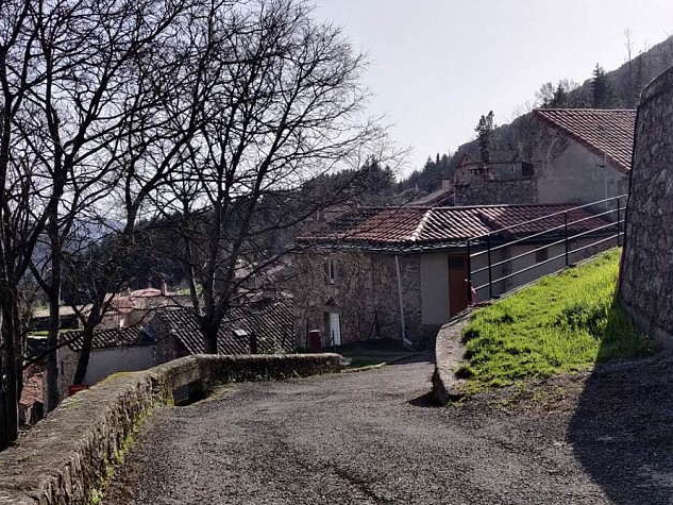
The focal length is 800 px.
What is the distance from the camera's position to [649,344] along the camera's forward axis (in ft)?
26.5

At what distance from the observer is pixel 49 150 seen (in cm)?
957

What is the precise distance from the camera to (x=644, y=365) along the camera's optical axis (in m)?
7.55

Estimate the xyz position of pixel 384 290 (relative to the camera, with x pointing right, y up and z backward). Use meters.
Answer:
(1.47, -1.18, -24.63)

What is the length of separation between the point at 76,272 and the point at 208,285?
7426mm

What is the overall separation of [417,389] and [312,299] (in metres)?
18.5

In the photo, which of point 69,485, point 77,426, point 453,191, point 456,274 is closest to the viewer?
point 69,485

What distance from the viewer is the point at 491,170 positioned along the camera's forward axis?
41.4 metres

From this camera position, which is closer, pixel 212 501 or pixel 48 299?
pixel 212 501

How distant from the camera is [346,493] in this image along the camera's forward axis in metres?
5.10

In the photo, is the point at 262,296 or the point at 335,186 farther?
the point at 262,296

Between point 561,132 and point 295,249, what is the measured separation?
11087 mm

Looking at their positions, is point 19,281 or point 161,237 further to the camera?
point 161,237

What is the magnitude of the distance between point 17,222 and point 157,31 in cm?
298

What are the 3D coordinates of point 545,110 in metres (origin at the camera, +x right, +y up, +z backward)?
(7.26, 4.94, -27.88)

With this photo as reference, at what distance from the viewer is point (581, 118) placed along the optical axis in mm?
27356

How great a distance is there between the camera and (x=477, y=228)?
83.3ft

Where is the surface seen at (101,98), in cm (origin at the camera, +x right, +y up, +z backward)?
(-302, 198, -1029)

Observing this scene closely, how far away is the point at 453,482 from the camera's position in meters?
5.15

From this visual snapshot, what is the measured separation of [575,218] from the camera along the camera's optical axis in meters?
25.6

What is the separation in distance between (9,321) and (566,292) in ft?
25.6

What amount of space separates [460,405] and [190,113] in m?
5.97

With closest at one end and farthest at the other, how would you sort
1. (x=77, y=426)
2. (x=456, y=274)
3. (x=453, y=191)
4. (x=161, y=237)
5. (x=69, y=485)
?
(x=69, y=485)
(x=77, y=426)
(x=161, y=237)
(x=456, y=274)
(x=453, y=191)
